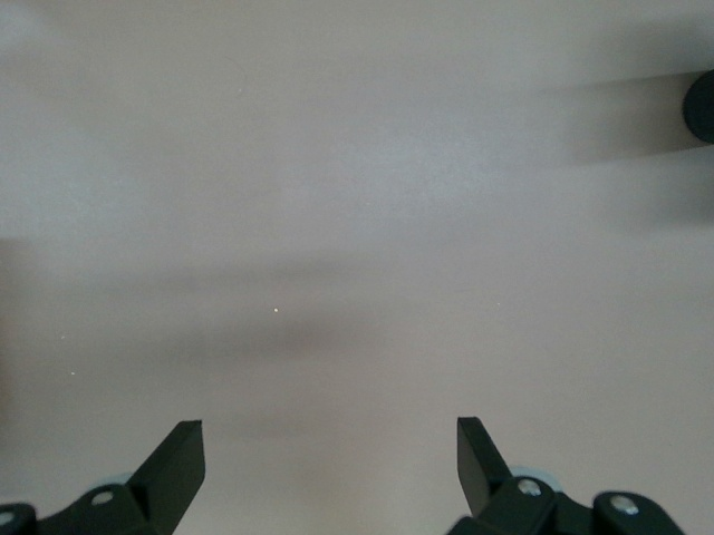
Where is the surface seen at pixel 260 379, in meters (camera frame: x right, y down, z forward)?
(-0.143, 0.159, 0.621)

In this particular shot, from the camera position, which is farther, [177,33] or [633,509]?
[177,33]

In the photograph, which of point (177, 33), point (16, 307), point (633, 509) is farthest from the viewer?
point (16, 307)

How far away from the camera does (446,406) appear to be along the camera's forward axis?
2.042 feet

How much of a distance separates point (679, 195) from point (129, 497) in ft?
2.290

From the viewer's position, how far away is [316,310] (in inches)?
23.88

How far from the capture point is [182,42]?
1.843ft

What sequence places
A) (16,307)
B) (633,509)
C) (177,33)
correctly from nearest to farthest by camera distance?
(633,509) < (177,33) < (16,307)

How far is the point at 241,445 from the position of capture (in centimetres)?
63.5

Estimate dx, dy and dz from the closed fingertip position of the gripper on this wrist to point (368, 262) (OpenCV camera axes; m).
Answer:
(0.023, -0.069, 0.433)

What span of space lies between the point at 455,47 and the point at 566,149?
7.84 inches

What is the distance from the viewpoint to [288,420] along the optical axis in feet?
2.065

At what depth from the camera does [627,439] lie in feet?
2.051

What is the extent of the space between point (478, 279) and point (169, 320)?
0.439 meters

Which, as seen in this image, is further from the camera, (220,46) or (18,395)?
(18,395)

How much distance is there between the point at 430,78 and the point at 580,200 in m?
0.260

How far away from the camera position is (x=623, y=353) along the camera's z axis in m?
0.608

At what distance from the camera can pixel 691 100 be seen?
55.0cm

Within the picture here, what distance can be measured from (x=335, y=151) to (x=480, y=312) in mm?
299

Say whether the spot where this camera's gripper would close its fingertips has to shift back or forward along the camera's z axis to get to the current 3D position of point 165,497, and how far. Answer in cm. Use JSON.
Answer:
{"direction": "back", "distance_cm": 4.3}

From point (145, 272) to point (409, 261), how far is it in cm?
37.0

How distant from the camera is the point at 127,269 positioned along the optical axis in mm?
603

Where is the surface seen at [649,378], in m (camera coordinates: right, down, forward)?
(0.415, 0.157, 0.612)

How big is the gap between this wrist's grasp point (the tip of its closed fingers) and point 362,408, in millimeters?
483

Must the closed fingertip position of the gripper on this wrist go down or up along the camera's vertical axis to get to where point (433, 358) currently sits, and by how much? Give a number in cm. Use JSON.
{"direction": "down", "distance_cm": 6.7}

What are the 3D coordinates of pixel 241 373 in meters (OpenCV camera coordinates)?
(-0.170, 0.151, 0.621)

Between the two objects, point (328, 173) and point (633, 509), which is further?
point (328, 173)
